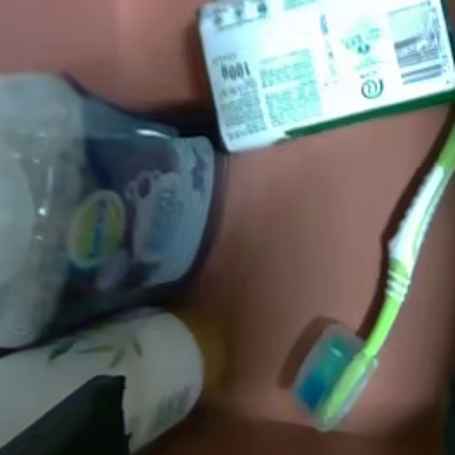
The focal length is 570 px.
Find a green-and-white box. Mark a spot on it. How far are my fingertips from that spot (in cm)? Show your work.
Where the fingertips would meet: pixel (267, 402), depth ≈ 9.5 cm
Green-and-white box: pixel (327, 46), depth ≈ 19.5 cm
Forward = object depth - fingertip depth = 19.5 - 9.5 = 10.0 cm
Right of the fingertips ≈ 2.0 cm
Down from the fingertips ≈ -8.8 cm
Total distance = sqrt(forward^2 + right^2 + down^2) = sqrt(10.0^2 + 2.0^2 + (-8.8)^2) = 13.5 cm
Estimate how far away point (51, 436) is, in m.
0.071
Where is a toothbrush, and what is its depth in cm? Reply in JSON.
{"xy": [339, 367], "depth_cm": 21.9}
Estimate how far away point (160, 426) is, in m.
0.200
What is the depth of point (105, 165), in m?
0.163
